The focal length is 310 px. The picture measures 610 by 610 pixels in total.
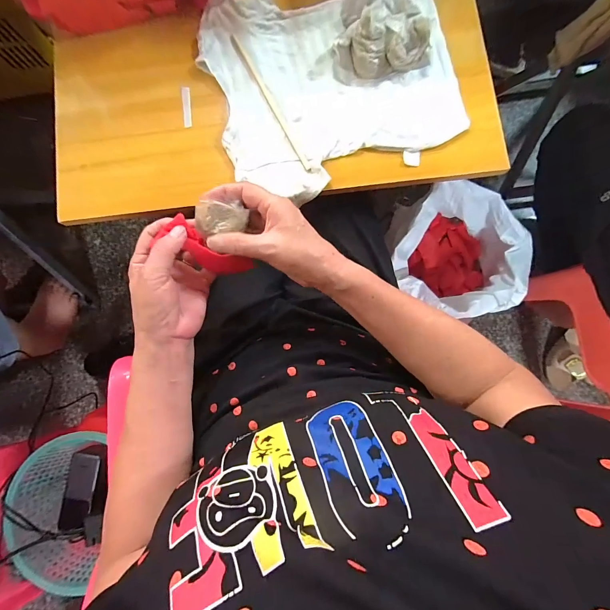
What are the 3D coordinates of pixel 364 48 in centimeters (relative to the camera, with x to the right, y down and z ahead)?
(7.6, -32.7, 39.8)

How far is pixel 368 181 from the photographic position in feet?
1.359

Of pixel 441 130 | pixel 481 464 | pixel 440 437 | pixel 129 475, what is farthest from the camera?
pixel 441 130

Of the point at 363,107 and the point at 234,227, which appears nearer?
the point at 234,227

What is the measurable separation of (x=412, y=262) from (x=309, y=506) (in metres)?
0.686

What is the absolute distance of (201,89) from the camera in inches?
16.94

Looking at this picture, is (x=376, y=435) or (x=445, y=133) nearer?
(x=376, y=435)

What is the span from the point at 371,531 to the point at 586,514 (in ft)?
0.367

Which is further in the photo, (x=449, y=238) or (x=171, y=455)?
(x=449, y=238)

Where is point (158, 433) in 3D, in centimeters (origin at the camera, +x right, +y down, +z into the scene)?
(-14.2, 12.4, 30.3)

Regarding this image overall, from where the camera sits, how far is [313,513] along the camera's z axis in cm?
18.7

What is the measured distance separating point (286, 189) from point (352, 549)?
14.65 inches

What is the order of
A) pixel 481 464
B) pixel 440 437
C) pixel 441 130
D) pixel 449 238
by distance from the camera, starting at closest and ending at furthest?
pixel 481 464
pixel 440 437
pixel 441 130
pixel 449 238

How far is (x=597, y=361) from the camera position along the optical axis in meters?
0.581

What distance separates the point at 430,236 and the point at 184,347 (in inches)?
26.54

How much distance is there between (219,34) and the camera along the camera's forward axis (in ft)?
1.433

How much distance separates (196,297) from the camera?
0.338m

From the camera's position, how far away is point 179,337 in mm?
310

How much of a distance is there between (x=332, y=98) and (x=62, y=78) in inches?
15.47

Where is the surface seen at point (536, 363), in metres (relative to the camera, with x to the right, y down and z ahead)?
(0.639, 0.161, 0.864)

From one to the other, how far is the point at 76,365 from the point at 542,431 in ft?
3.496

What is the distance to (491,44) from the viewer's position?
100.4cm

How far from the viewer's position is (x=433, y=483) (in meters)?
0.189
